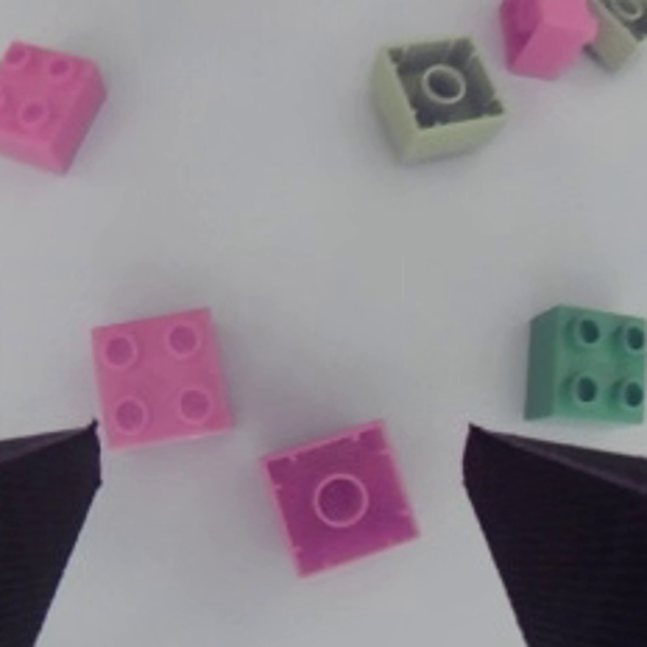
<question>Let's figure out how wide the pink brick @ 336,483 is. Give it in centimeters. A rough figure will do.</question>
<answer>3cm</answer>
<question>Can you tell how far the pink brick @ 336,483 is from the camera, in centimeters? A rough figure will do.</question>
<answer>15cm</answer>
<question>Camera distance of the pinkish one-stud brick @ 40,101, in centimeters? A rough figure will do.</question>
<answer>17cm</answer>
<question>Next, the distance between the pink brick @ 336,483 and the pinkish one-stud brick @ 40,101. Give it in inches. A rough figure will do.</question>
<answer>5in</answer>
